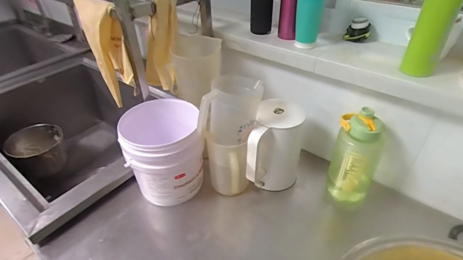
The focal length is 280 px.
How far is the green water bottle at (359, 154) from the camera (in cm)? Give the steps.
Endpoints: (368, 106), (345, 201)
Actual span ≈ 25.9 cm
Span in the image = sqrt((368 - 345)^2 + (201 - 106)^2) = 98 px
Depth = focal length * actual span / span in the image = 280 * 25.9 / 98 = 74.0 cm
